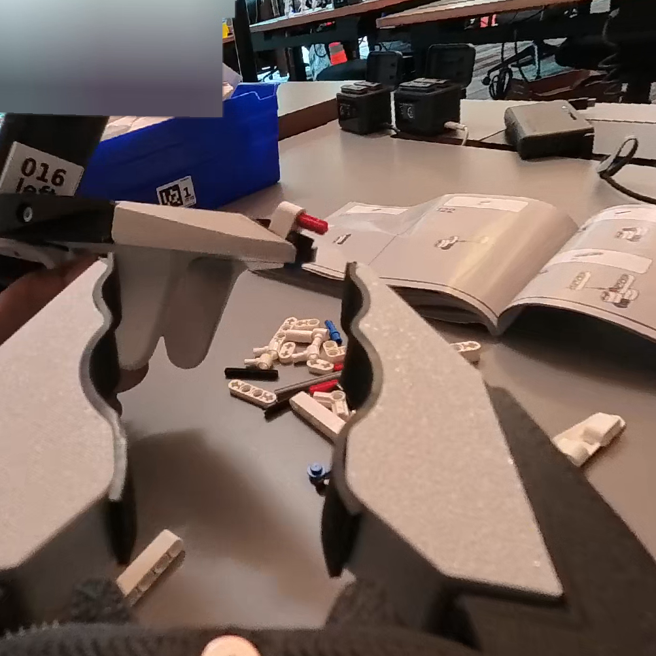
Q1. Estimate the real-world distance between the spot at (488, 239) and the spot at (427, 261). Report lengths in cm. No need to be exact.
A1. 4 centimeters

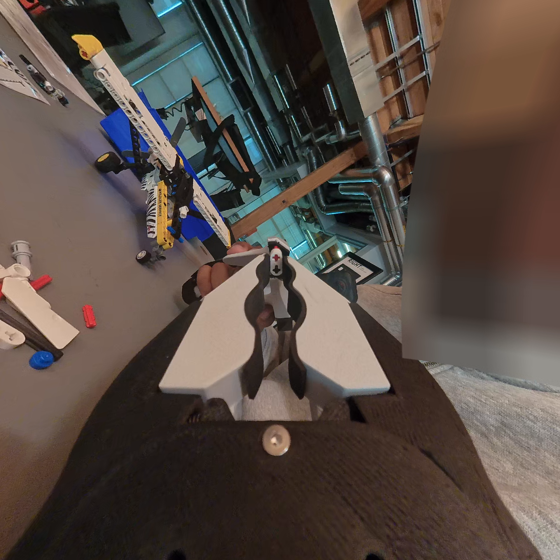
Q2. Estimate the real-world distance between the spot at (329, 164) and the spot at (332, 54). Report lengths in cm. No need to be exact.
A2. 104 centimeters

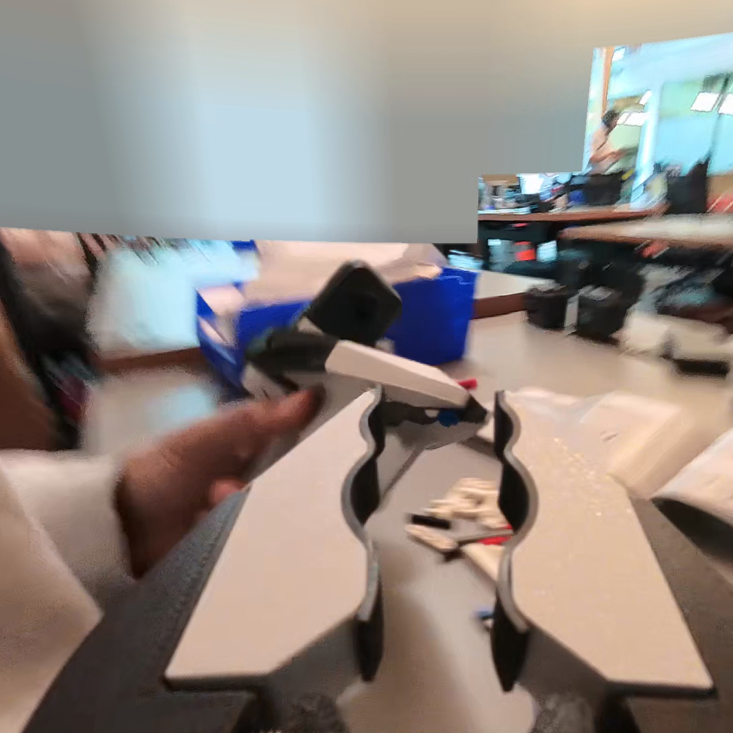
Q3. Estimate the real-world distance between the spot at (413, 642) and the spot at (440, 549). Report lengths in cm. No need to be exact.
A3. 6 centimeters

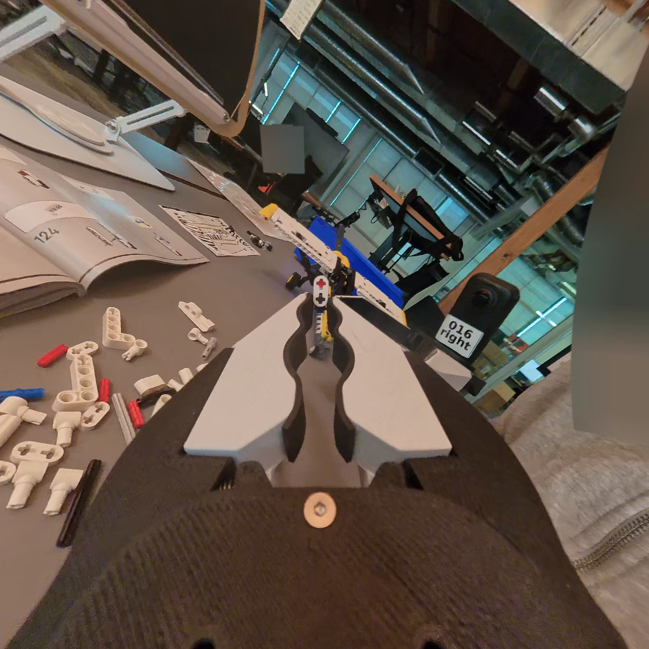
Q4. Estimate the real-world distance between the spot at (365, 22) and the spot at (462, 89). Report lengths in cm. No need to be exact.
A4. 175 centimeters

